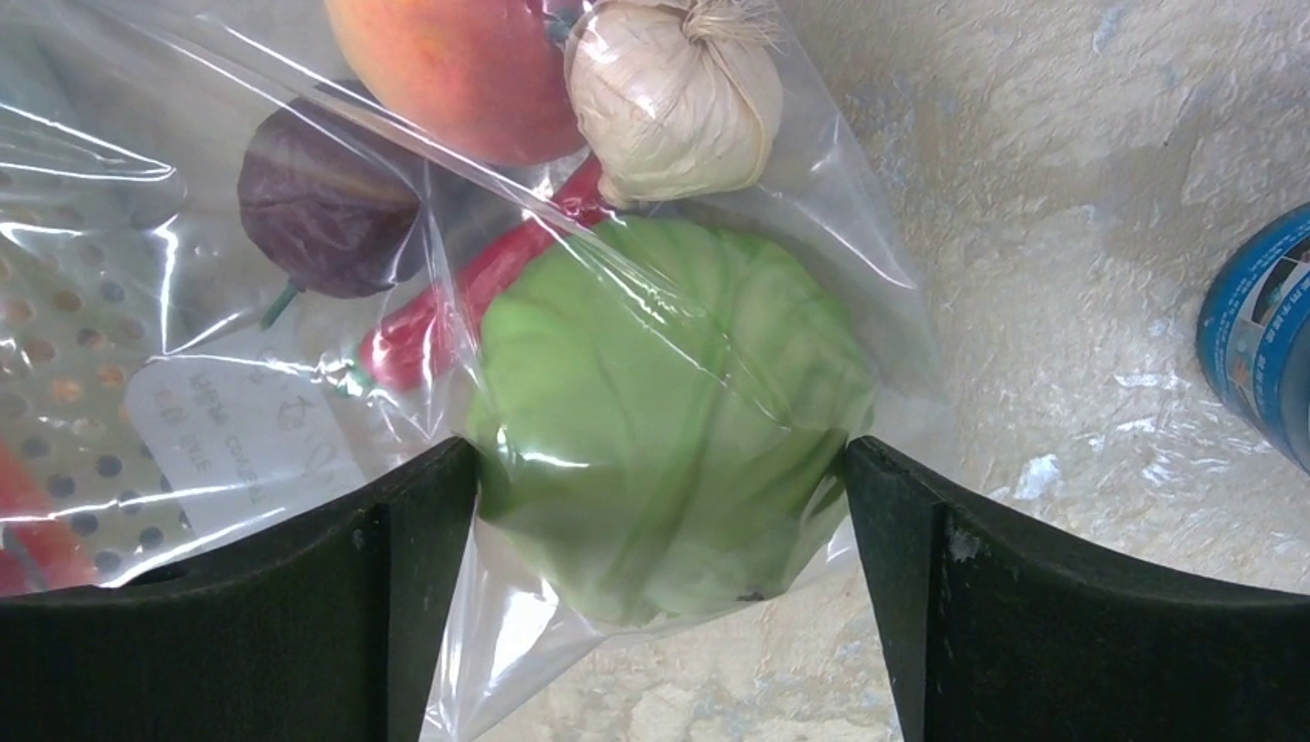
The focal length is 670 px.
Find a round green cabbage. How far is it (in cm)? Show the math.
Position in the image: (675, 394)
Endpoints: (638, 625), (697, 226)
Apparent size = √((697 - 638)² + (625 - 226)²) = 403 px
Actual size ≈ 9.0 cm
Depth = focal length · actual size / apparent size = 670 · 9.0 / 403 = 15.0 cm
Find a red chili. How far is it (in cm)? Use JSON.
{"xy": [407, 348], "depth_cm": 22.3}
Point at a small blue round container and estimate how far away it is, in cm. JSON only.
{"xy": [1253, 336], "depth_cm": 14.0}
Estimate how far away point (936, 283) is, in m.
0.183
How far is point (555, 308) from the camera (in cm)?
14.2
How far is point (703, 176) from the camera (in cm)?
14.5
